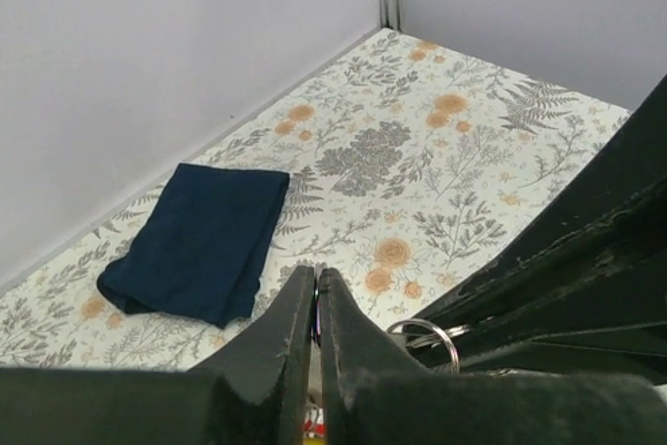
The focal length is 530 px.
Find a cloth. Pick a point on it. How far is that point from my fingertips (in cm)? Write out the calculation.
Where the fingertips would meet: at (309, 279), depth ≈ 14.9 cm
Cloth: at (192, 263), depth ≈ 59.3 cm
Forward = object depth − fingertip depth = 59.3 − 14.9 = 44.4 cm
Right of the fingertips ≈ -14.4 cm
Down from the fingertips ≈ 3.8 cm
Straight-line distance = √(forward² + right² + down²) = √(44.4² + (-14.4)² + 3.8²) = 46.8 cm
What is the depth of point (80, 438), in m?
0.032
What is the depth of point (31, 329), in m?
0.598
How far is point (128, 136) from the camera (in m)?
0.701
